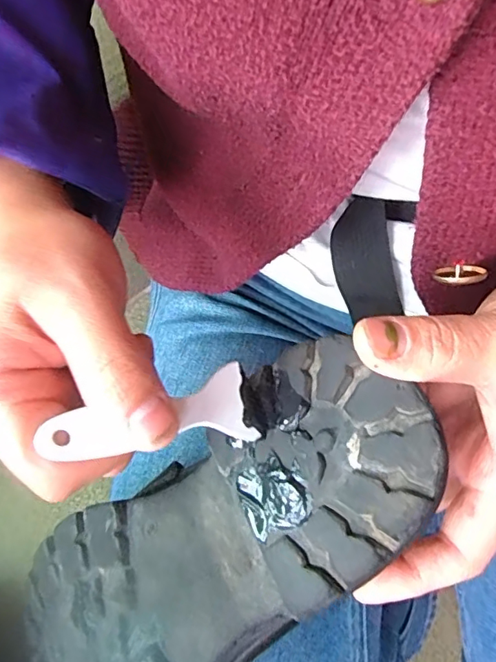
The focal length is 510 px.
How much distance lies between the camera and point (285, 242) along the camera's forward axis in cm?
24.2

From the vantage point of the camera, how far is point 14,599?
399 millimetres

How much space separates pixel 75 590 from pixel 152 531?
0.165 feet

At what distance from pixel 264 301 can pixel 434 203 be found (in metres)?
0.153

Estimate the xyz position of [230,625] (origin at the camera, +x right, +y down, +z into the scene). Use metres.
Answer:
(-0.006, 0.107, 0.187)

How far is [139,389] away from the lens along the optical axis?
15.4 cm

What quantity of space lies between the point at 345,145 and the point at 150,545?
177 mm

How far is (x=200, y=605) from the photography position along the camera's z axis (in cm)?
19.6

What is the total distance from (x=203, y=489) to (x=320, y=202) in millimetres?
129

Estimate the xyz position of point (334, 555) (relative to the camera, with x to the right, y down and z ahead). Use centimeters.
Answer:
(2.7, 7.0, 16.0)

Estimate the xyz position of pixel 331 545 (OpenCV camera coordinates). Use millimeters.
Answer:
(26, 68, 162)

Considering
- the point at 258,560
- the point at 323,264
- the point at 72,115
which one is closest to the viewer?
the point at 258,560

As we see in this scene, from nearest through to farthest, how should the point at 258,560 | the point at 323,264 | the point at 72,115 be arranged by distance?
the point at 258,560, the point at 72,115, the point at 323,264

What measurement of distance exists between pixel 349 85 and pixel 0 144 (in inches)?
4.74

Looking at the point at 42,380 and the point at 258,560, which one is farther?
the point at 258,560

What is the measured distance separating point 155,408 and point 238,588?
8.3cm

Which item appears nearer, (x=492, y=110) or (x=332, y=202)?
(x=492, y=110)

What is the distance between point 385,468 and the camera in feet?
0.525

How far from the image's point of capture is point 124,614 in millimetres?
211

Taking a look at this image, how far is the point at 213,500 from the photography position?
0.689 feet

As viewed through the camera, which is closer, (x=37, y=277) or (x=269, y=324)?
(x=37, y=277)

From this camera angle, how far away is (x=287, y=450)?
18.1cm

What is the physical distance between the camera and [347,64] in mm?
156
